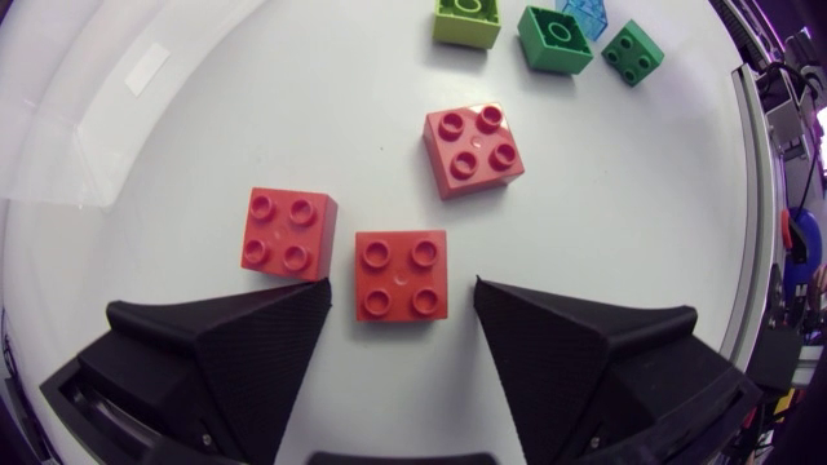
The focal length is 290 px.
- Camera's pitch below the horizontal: 84°
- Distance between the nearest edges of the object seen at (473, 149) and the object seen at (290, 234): 3.9 cm
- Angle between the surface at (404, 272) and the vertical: 87°
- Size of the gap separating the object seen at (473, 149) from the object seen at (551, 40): 4.2 cm
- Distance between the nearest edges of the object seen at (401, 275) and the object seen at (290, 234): 1.1 cm
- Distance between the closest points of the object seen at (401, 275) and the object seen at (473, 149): 1.3 cm
